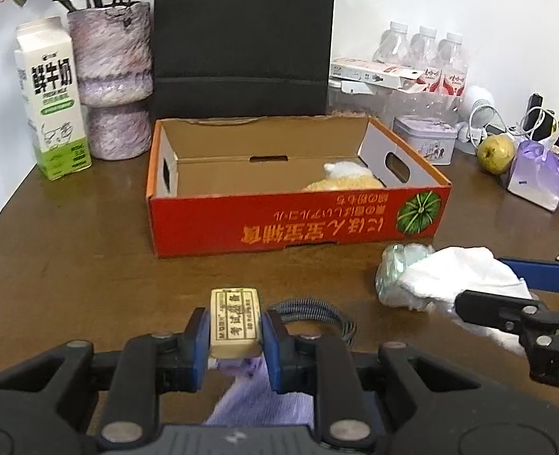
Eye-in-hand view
Tell me the distance from the viewpoint to the brown table located at (56, 260). (Unit: centimetres) Roughly is fine. Answer in a sentence.
The brown table located at (56, 260) sits about 36 cm away.
I'd like the distance from the camera to the point at (285, 85). (Unit: centimetres) Roughly is fine. Answer in a sentence.
It's about 54 cm away.
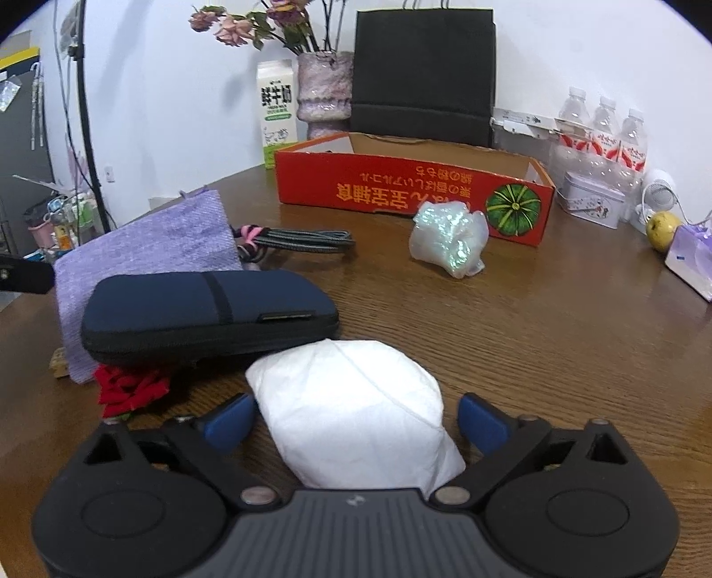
Tell me the distance from the viewpoint to the navy zippered hard case located at (207, 311). (Unit: centimetres) Roughly is fine. Answer in a sentence.
The navy zippered hard case located at (207, 311) sits about 14 cm away.
I'd like the distance from the camera to the open red cardboard box located at (401, 191). (Unit: centimetres) Roughly is fine. Answer in a sentence.
It's about 34 cm away.
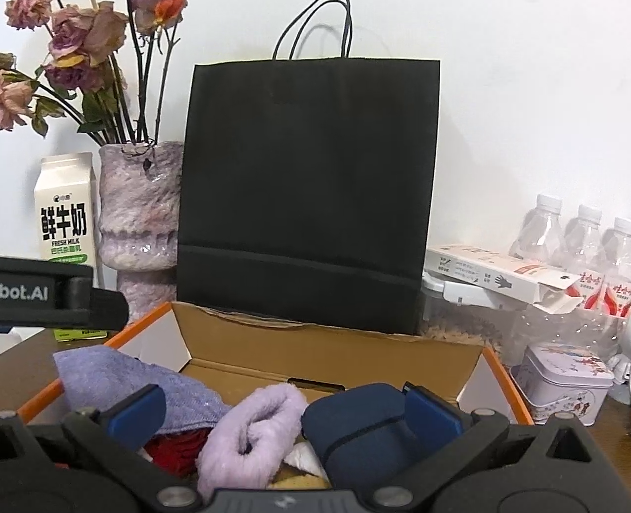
Tell me the distance from the viewpoint to the small tin located at (563, 380). (Unit: centimetres) Roughly is fine. Answer in a sentence.
The small tin located at (563, 380) sits about 29 cm away.
I'd like the distance from the camera to the purple knitted cloth located at (127, 380). (Unit: centimetres) Roughly is fine. Answer in a sentence.
It's about 23 cm away.
